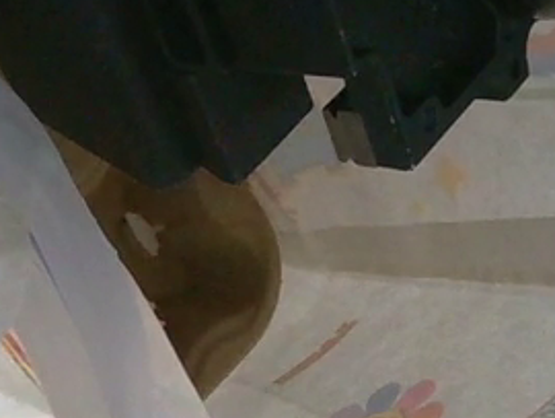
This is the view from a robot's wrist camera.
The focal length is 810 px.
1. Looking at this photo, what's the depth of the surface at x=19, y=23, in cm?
12.3
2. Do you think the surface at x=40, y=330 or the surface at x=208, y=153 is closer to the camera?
surface at x=40, y=330
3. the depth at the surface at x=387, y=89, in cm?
10.5
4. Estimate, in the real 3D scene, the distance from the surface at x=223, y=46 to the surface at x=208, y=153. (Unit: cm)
2.0
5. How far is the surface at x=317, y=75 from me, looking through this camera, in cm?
10.3
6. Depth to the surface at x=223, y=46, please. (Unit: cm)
10.8
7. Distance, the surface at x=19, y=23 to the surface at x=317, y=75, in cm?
5.0
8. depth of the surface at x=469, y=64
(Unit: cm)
11.7
